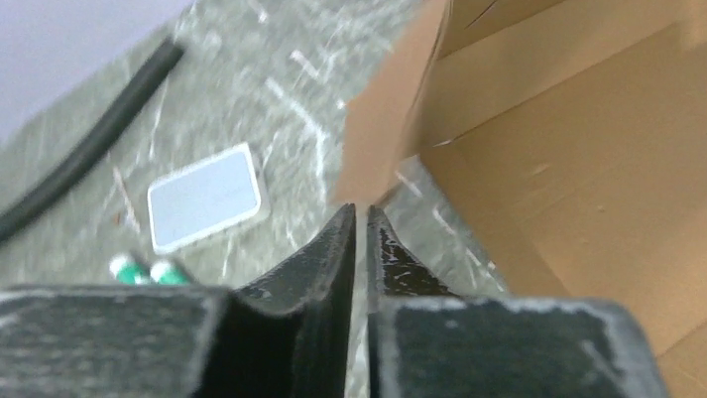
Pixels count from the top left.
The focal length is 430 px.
> Tell me the gap between the fingertips and the box located at <589, 96>. A rough figure will do.
I'd put it at 253 millimetres.
